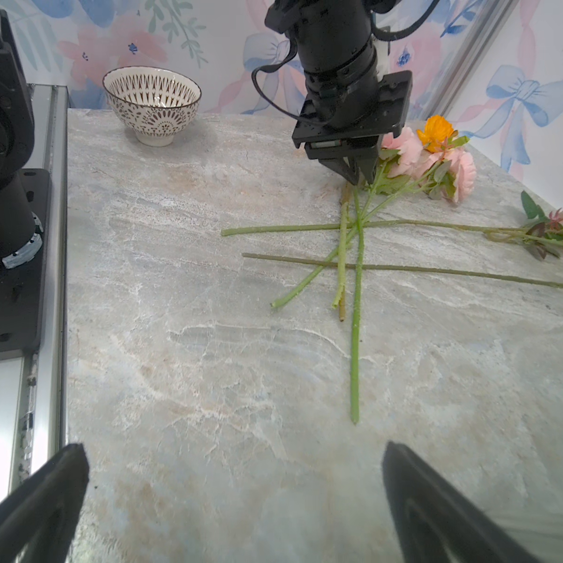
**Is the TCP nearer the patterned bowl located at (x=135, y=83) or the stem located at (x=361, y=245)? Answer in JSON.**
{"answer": "stem"}

